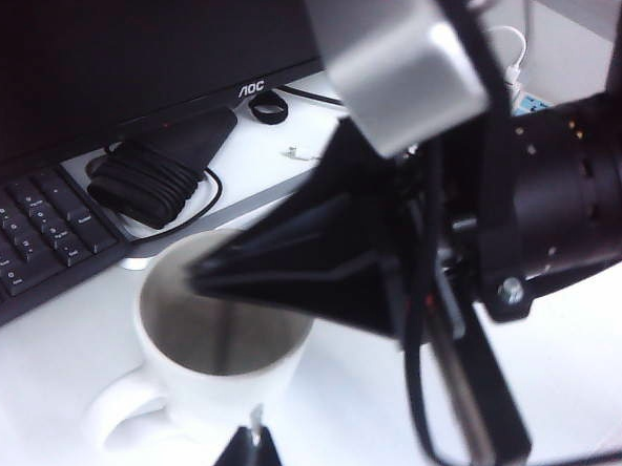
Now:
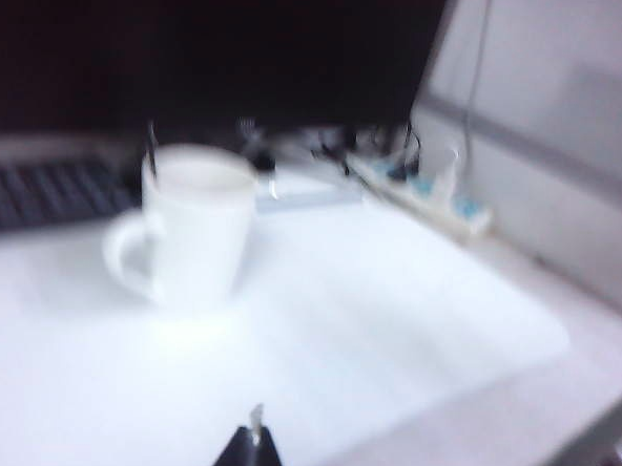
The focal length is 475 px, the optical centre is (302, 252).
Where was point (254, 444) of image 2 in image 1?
on the gripper
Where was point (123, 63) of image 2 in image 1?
[50, 80]
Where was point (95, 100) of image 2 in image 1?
[24, 143]
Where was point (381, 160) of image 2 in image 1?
hidden
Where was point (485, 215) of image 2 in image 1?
hidden
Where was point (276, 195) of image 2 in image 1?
[298, 175]
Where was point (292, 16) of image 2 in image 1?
out of view
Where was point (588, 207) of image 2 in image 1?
out of view
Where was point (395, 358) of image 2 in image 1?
hidden
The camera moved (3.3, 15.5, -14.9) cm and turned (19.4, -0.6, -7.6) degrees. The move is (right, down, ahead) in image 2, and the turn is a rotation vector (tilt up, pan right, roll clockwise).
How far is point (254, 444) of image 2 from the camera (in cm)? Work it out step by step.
In image 1: it moves with the camera, so can't triangulate
Estimated depth ≈ 9.3 cm
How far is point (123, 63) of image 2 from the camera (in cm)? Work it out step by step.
In image 1: (50, 80)
Lens distortion: small
Corrected for the turn = (50, 80) rotated by (-19.4, 0.6, 7.6) degrees = (86, 219)
Parallax in y = 219 - 63 = 156 px
Pixels from centre = 219 - 252 = -33 px
Depth = (focal length × move down - pixels from centre × move ahead) / parallax = (475 × 15.5 - (-33) × (-14.9)) / 156 = (7362.5 - 491.7) / 156 = 6870.8 / 156 = 44.0 cm
